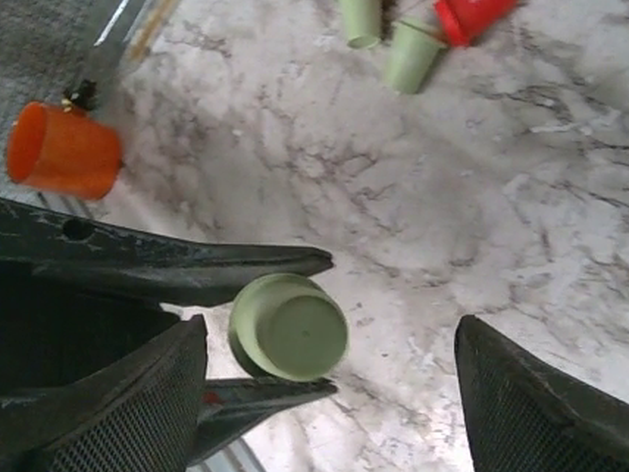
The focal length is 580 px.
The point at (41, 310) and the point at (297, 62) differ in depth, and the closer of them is the point at (41, 310).
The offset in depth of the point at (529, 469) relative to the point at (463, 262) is -25.0 cm.
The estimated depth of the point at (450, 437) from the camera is 32.4 cm.
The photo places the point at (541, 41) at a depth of 33.3 cm.
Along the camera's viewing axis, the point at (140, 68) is 63.2 cm out.
